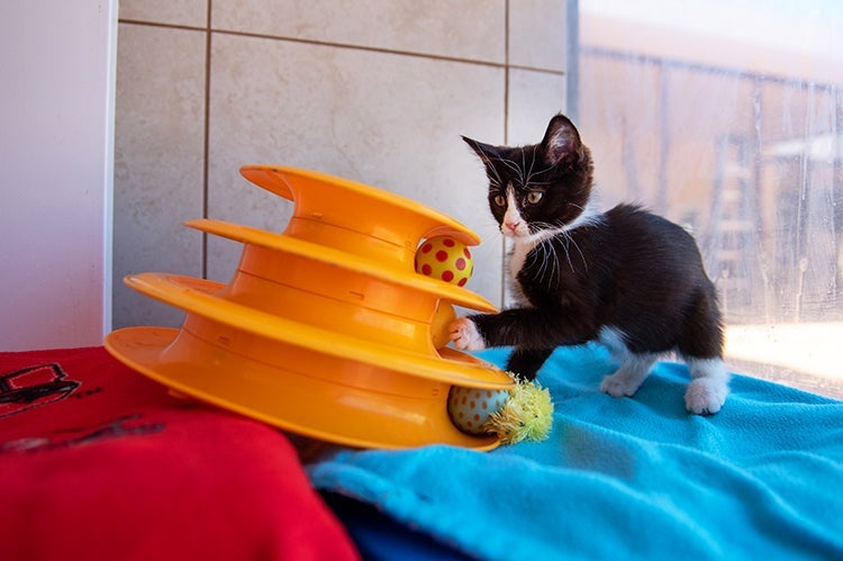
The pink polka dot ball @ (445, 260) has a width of 37 mm.
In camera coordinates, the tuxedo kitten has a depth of 545 mm.
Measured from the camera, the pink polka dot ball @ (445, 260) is 493 mm away.
